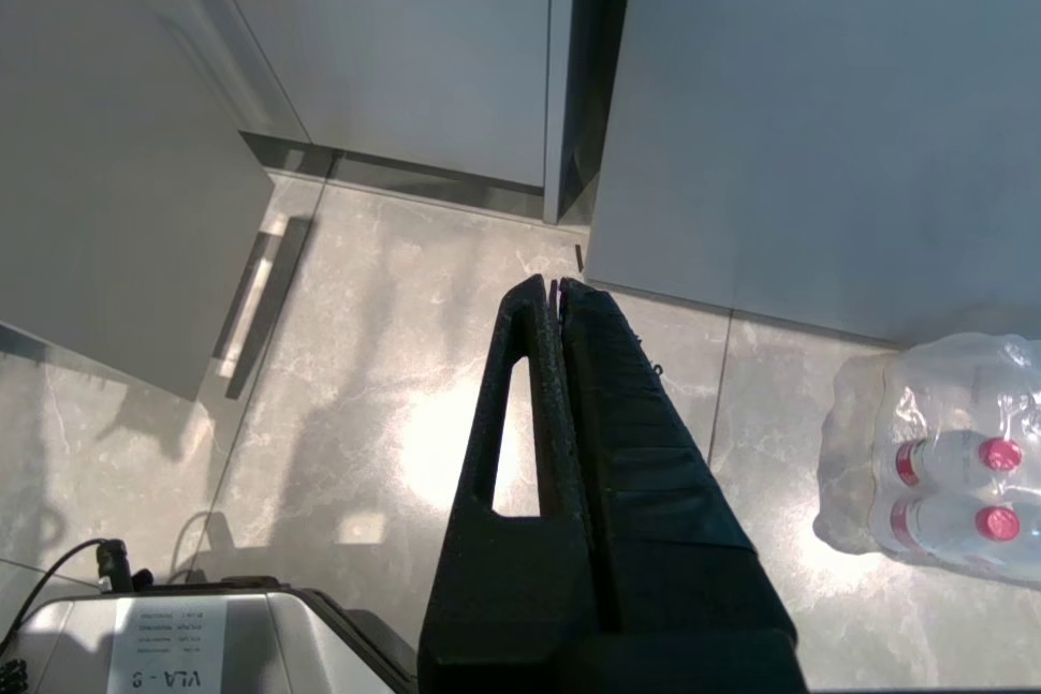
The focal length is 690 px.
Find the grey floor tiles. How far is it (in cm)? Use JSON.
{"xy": [368, 367], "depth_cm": 88.2}
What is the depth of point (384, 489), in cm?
84.1
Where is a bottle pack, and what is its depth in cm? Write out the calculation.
Pixel: (1002, 475)
Edge pixels: (999, 337), (999, 580)
Span in pixels = 580 − 337 = 243 px
Real span ≈ 23.7 cm
Distance from the camera = focal length × real span / span in pixels = 690 × 23.7 / 243 = 67.3 cm
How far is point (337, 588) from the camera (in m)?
0.814
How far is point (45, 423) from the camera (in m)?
0.883
